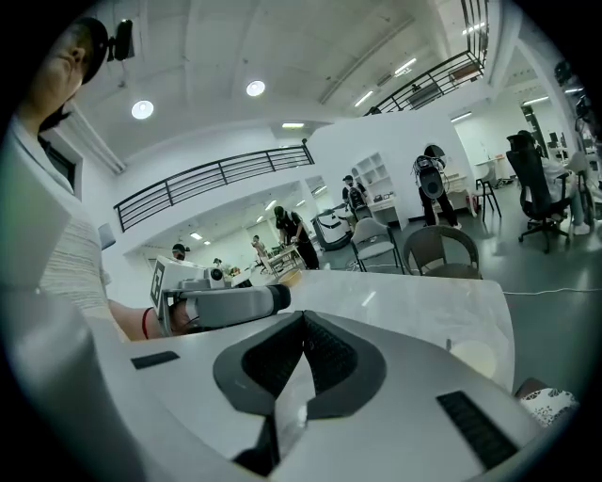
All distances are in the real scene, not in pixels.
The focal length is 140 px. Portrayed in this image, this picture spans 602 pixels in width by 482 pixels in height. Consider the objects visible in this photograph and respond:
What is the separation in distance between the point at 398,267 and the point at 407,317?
1.802 metres

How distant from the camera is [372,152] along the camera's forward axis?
2.890m

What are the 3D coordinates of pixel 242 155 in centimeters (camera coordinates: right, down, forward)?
(-176.7, -252.9, 360.5)

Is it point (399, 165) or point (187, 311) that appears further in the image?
point (399, 165)

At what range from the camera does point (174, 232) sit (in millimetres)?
3156

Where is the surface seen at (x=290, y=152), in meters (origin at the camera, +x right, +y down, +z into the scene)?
(-0.414, -2.974, 4.277)

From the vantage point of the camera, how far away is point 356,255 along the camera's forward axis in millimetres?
1680

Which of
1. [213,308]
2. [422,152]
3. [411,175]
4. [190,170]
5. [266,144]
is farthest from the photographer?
[266,144]

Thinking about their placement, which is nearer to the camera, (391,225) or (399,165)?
(399,165)

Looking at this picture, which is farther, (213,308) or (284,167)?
(284,167)

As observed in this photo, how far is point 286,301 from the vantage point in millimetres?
129

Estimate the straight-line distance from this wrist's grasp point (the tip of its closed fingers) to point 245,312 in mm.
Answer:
42

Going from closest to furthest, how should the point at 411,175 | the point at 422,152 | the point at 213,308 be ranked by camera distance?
the point at 213,308 → the point at 422,152 → the point at 411,175

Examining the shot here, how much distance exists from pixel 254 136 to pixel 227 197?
2439mm

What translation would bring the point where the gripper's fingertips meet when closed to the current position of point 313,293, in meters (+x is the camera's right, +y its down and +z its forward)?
(0.063, 0.208, 0.593)

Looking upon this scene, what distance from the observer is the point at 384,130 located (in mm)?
2431

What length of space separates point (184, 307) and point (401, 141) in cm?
381.4

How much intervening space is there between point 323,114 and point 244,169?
466.8 centimetres

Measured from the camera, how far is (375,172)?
3017 mm

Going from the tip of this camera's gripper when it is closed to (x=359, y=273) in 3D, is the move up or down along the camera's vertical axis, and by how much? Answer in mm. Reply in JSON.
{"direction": "down", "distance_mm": 103}

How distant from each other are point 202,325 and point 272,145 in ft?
17.354

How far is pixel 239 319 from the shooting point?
106mm

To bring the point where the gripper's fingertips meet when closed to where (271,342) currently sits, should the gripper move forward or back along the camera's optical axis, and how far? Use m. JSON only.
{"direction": "back", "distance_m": 0.030}

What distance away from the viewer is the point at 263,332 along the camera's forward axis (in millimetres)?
79

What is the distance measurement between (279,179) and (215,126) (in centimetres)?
278.3

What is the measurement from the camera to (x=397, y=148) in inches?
94.93

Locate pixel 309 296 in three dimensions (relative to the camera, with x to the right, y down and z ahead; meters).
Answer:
(0.037, 0.271, 0.688)
